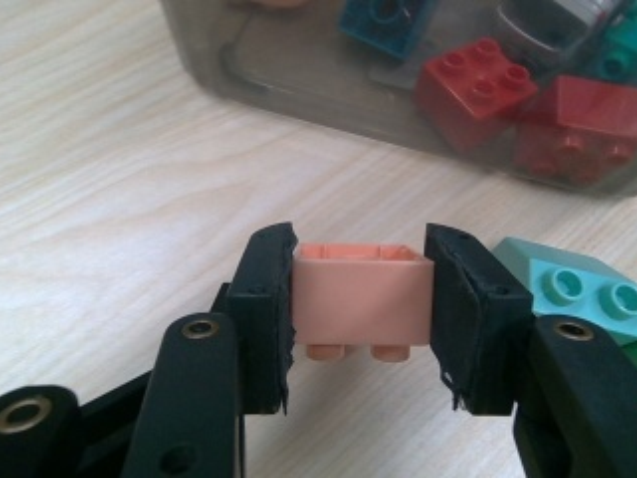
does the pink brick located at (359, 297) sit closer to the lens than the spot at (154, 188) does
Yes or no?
yes

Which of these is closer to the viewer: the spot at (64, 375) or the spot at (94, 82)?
spot at (64, 375)

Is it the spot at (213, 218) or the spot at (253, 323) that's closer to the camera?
spot at (253, 323)

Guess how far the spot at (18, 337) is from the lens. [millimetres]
128

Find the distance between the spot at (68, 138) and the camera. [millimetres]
161

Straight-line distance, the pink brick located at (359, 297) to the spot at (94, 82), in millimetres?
151

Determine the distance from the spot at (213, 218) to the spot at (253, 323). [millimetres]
83

